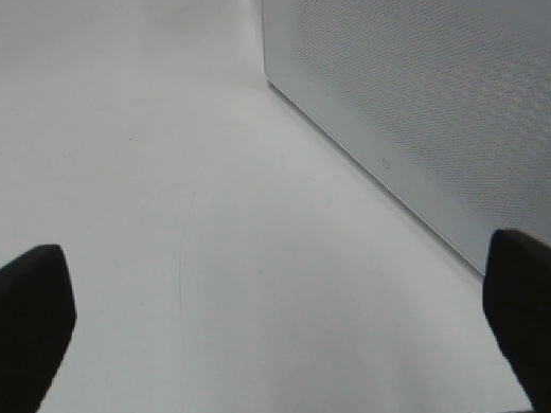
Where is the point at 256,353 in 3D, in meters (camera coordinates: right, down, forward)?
(-0.013, 0.103, 0.378)

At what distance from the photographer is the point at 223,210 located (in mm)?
455

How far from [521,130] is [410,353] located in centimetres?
17.0

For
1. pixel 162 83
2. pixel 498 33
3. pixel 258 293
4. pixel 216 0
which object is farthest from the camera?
pixel 216 0

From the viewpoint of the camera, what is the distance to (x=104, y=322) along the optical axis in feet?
1.305

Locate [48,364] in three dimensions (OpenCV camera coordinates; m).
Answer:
(-0.048, 0.033, 0.114)

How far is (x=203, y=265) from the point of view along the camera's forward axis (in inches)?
16.65

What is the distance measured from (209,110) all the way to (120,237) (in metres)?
0.166

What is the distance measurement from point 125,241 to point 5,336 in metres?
0.350

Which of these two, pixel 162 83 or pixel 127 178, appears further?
pixel 162 83

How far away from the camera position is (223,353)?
0.380 m

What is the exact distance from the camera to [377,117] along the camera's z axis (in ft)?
1.343

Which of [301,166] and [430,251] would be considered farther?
[301,166]

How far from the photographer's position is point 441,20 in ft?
1.001

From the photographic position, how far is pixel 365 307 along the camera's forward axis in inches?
15.54

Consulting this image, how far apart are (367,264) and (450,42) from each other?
0.183 m

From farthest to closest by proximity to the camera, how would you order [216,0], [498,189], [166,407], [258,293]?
1. [216,0]
2. [258,293]
3. [166,407]
4. [498,189]

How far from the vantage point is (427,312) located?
0.390m

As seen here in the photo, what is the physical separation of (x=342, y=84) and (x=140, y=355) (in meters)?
0.260

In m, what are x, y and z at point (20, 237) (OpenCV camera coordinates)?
(-0.214, 0.026, 0.447)

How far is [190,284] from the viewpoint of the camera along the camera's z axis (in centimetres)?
41.3

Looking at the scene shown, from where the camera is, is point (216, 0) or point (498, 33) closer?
point (498, 33)
